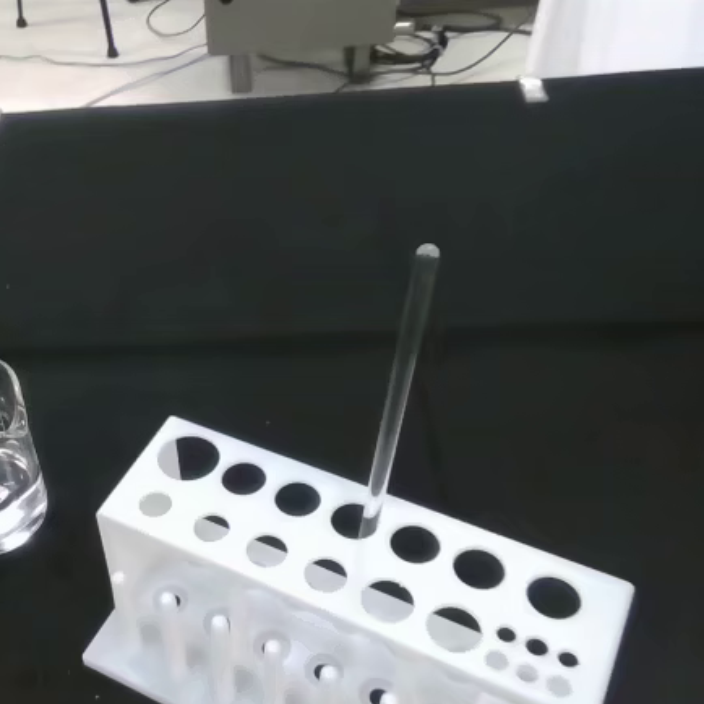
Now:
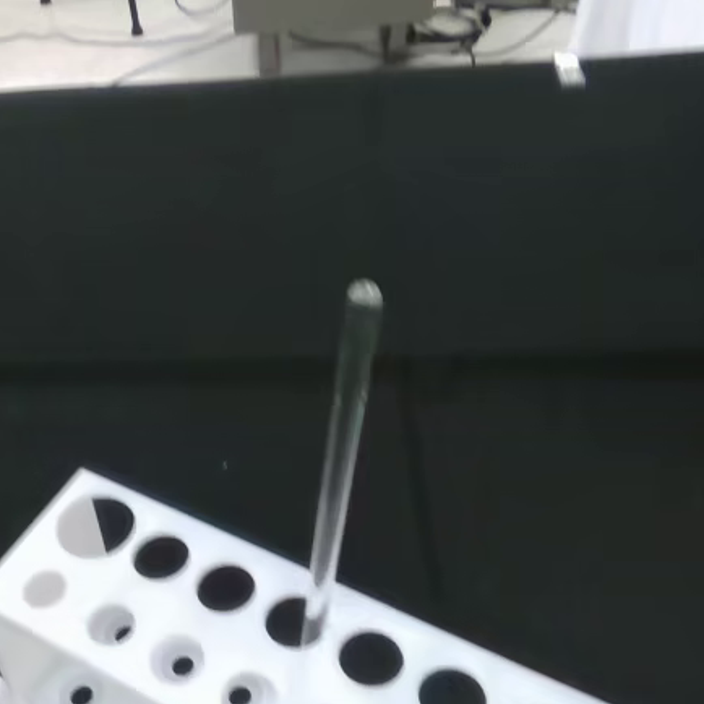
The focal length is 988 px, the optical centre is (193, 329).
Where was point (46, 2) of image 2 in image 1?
[22, 25]
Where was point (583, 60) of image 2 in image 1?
[545, 81]
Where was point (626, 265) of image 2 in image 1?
[591, 254]
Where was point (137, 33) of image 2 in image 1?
[112, 55]
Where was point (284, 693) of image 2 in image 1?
[352, 571]
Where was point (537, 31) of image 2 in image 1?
[492, 52]
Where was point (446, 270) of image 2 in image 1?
[441, 261]
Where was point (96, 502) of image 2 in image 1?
[183, 441]
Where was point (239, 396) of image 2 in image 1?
[274, 368]
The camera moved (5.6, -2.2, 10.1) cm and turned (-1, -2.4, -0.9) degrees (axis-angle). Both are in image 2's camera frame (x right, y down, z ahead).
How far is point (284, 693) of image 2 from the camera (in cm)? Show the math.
Same point in image 1: (352, 571)
Lens distortion: small
Corrected for the turn = (352, 571) rotated by (1, 2.4, 0.9) degrees = (390, 557)
Disparity in y = 557 - 693 = -136 px
Pixels from centre = 557 - 329 = 228 px
Depth = (focal length · move down - pixels from centre · move ahead) / disparity = (988 · (-2.2) - 228 · 10.1) / (-136) = (-2173.6 - 2302.8) / (-136) = -4476.4 / (-136) = 32.9 cm
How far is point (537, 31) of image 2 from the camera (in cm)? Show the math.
Same point in image 1: (492, 52)
Lens distortion: small
Corrected for the turn = (492, 52) rotated by (1, 2.4, 0.9) degrees = (544, 34)
Disparity in x = 544 - 537 = 7 px, too small to triangulate
Estimated depth ≈ 245.6 cm
